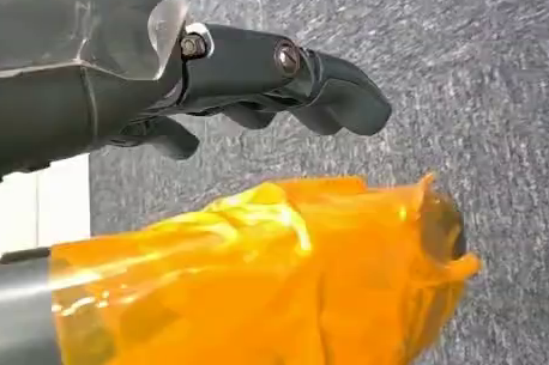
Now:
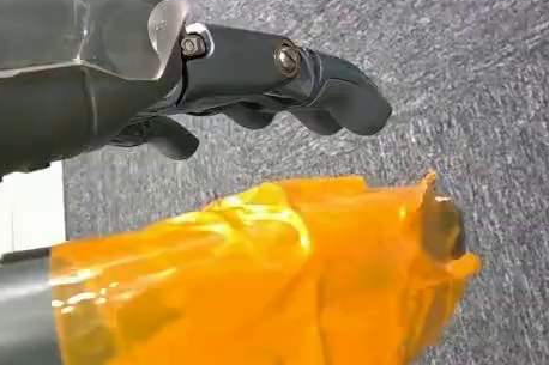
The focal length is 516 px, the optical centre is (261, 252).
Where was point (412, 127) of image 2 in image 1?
[452, 79]
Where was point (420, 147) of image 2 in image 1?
[458, 101]
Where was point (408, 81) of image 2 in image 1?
[450, 29]
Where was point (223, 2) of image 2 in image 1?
out of view
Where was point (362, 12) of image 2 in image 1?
out of view
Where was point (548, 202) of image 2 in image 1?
out of view
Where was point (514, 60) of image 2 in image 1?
out of view
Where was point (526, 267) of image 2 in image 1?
out of view
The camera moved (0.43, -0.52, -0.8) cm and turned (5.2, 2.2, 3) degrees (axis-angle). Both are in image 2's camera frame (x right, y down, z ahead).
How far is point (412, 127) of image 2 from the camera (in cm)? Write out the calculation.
Match in image 1: (452, 79)
Lens distortion: small
With the camera's turn undone = (452, 79) rotated by (-5.2, -2.2, -3) degrees = (417, 123)
Shift in x = 417 - 412 = 5 px, too small to triangulate
Estimated depth: about 62.9 cm
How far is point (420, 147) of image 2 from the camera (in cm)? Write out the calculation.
Match in image 1: (458, 101)
Lens distortion: small
With the camera's turn undone = (458, 101) rotated by (-5.2, -2.2, -3) degrees = (425, 143)
Shift in x = 425 - 420 = 5 px, too small to triangulate
Estimated depth: about 62.0 cm
